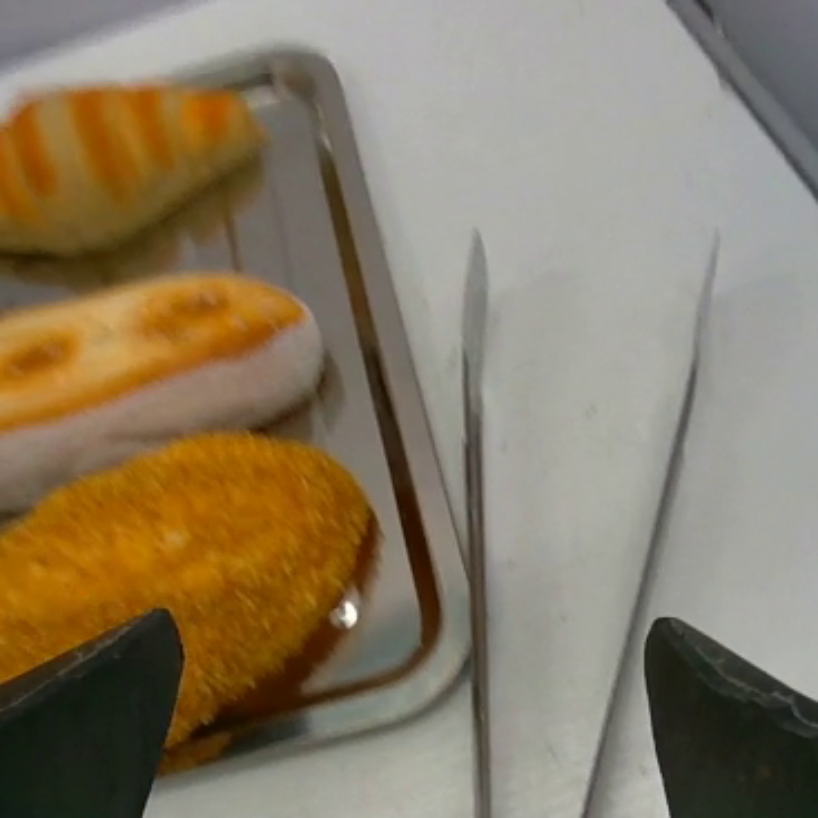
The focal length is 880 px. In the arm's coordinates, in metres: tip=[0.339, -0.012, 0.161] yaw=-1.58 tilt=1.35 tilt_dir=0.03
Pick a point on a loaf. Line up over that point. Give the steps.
Loaf: pixel (16, 404)
Where the gripper would land: (502, 793)
Gap right in the image ≈ -0.170 m
Gap up in the image ≈ 0.132 m
Image right, in the arm's axes = (cos(yaw), sin(yaw)) = (cos(-1.58), sin(-1.58)) = (-0.009, -1.000)
Image up, in the arm's axes = (-sin(yaw), cos(yaw)) = (1.000, -0.009)
Move = gap right * image right + gap up * image up = -0.170 * (-0.009, -1.000) + 0.132 * (1.000, -0.009) = (0.134, 0.169) m
Goal = tip + move = (0.339, -0.012) + (0.134, 0.169) = (0.473, 0.157) m
Length of the move = sqrt(0.134^2 + 0.169^2) = 0.216 m
Lined up to begin with (within 0.02 m)? 0.216 >= 0.02, so no
